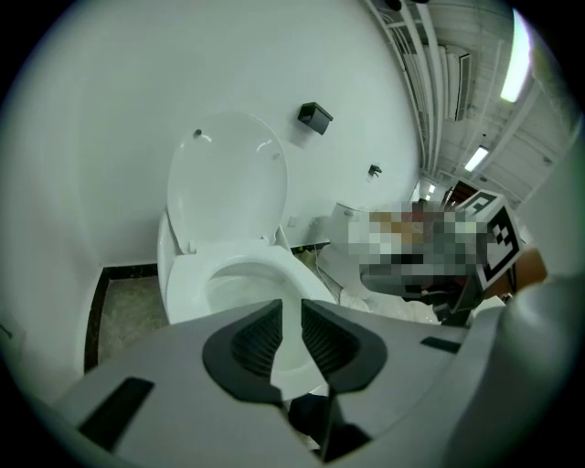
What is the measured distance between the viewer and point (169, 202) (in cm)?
27.3

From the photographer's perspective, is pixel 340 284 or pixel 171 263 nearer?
pixel 171 263

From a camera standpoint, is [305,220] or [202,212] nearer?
[202,212]

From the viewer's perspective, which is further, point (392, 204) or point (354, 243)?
point (392, 204)

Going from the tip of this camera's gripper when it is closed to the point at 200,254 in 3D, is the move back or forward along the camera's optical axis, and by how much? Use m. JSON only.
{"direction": "forward", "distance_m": 0.210}

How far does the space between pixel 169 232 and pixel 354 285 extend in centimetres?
127.0

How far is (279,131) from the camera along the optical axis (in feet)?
2.15

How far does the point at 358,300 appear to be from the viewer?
113.5 cm

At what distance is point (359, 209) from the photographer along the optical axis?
102.6 centimetres

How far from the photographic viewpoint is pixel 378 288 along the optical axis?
0.14m

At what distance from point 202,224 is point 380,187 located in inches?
90.12

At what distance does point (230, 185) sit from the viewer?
0.38 m

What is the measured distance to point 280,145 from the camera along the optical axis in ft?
1.39

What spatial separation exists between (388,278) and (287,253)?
0.35 m

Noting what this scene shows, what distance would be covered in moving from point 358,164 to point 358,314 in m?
1.50

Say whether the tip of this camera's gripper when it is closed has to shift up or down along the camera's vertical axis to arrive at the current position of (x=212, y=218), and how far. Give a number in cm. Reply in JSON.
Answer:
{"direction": "up", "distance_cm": 9.3}

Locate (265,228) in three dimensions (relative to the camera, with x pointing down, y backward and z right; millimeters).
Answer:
(-13, -494, -96)

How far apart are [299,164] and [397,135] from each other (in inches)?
70.55

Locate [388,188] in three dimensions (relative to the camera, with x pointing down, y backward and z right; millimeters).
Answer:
(-767, -2065, 1677)

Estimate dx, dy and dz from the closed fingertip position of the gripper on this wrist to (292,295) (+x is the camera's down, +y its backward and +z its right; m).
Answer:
(0.156, -0.324, -0.004)

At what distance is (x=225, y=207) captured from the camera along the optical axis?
0.39 m

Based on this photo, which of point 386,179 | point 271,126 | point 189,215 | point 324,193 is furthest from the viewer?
point 386,179

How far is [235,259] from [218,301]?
0.17m

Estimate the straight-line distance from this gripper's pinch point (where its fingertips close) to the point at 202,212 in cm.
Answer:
36.5

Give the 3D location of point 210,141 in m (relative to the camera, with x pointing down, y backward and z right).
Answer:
(-0.243, -0.295, -0.215)

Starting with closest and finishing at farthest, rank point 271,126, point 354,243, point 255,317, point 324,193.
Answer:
1. point 255,317
2. point 271,126
3. point 354,243
4. point 324,193

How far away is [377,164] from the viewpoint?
57.14 inches
